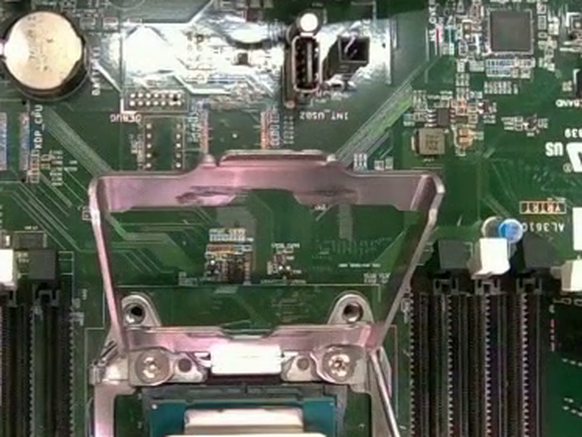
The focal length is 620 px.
Q: Give me the depth of the spot at pixel (75,47).
A: 0.150m
Q: distance camera the raised metal load plate at (267,216)
A: 0.162m
Q: Looking at this photo, what's the depth of the spot at pixel (219,124)?
A: 0.161m
